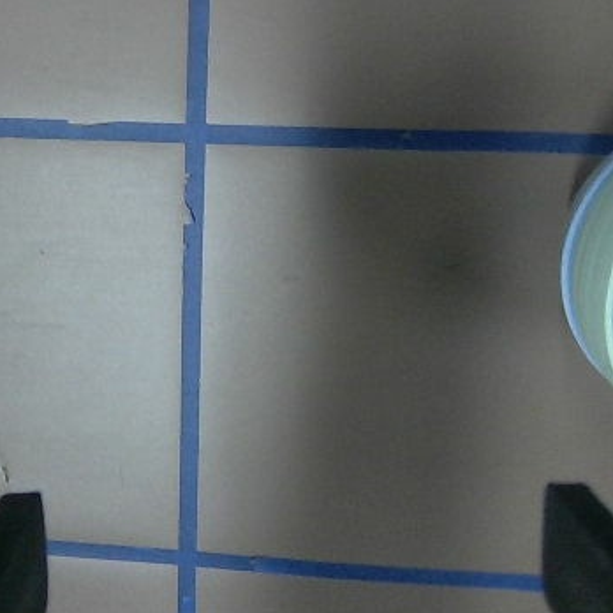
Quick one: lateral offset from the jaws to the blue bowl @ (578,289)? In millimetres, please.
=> right: 129 mm
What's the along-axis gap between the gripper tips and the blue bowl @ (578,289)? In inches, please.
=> 6.8 in
